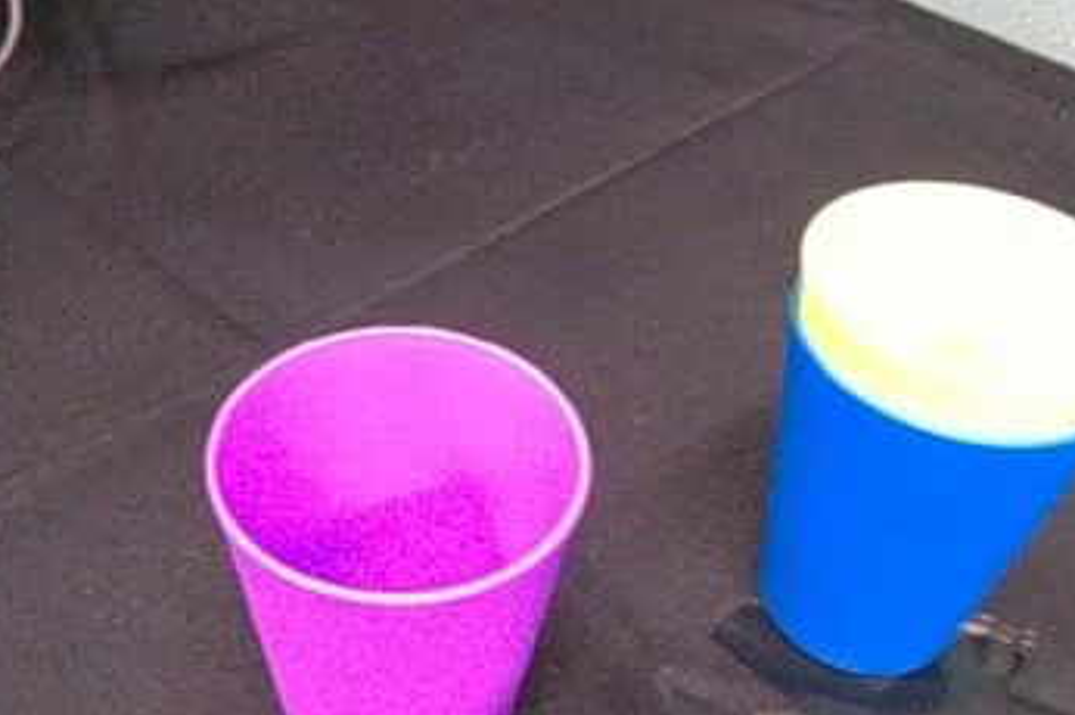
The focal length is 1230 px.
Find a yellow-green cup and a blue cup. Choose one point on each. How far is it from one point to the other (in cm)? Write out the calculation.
Yellow-green cup: pixel (980, 296), depth ≈ 22.2 cm
Blue cup: pixel (902, 526), depth ≈ 23.1 cm
Gap across the image ≈ 4.4 cm
Depth gap = 23.1 - 22.2 = 0.9 cm
Total distance = √(gap across the image² + depth gap²) = √(4.4² + 0.9²) = 4.5 cm
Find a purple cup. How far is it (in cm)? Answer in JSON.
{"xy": [399, 564], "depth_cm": 26.6}
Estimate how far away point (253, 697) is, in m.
0.27
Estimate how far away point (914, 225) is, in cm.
23.7
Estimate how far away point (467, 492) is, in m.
0.25
